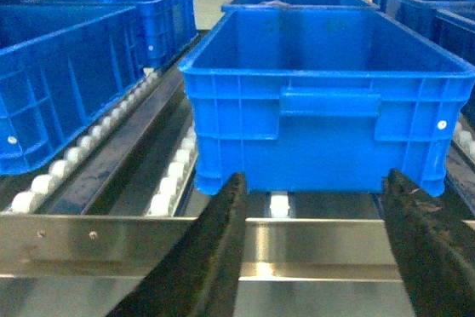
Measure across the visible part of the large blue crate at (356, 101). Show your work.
Physical size ~ 29.6 cm
Opposite edges: (189, 100), (465, 102)
Apparent size = sqrt((465 - 189)**2 + (102 - 100)**2) = 276 px
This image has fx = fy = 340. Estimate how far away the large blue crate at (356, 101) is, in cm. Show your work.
Distance from the camera = focal length * physical size / apparent size = 340 * 29.6 / 276 = 36.5 cm
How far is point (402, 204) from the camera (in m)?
0.082
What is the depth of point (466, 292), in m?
0.073
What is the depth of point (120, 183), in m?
0.452
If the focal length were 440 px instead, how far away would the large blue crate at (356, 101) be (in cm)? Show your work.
Distance from the camera = focal length * physical size / apparent size = 440 * 29.6 / 276 = 47.2 cm
